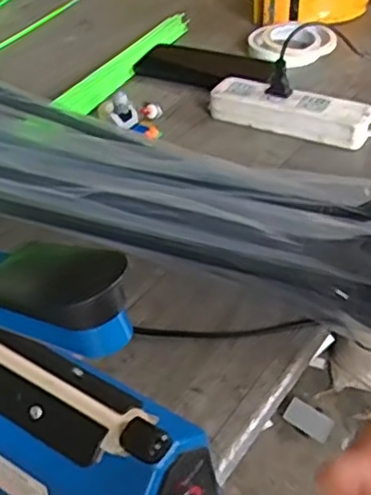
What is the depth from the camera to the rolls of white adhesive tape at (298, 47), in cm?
83.8
